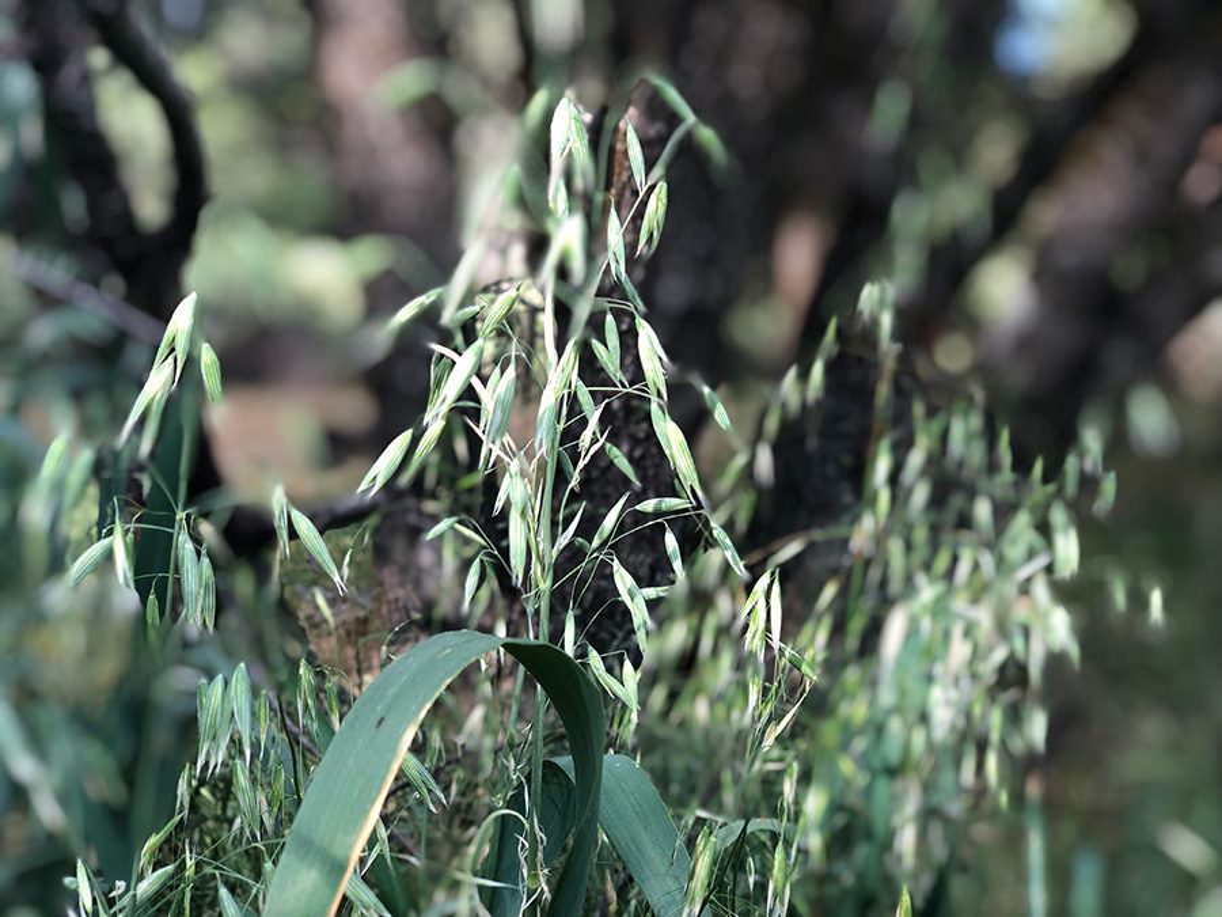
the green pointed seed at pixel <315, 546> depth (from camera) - 43 cm
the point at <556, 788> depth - 46 cm
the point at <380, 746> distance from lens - 38 cm
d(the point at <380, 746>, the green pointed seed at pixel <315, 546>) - 7 cm
